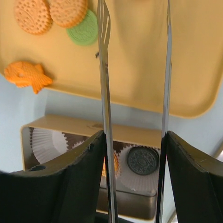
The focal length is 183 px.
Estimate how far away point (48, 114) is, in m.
0.273
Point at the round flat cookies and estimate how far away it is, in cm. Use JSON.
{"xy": [33, 16], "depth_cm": 22.5}
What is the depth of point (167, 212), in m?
0.296
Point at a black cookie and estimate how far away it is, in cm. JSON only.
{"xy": [142, 159], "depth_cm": 25.5}
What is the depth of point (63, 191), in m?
0.066
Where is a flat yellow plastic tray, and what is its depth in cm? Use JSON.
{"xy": [186, 55], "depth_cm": 22.4}
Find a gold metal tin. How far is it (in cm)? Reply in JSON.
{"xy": [65, 123], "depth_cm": 24.7}
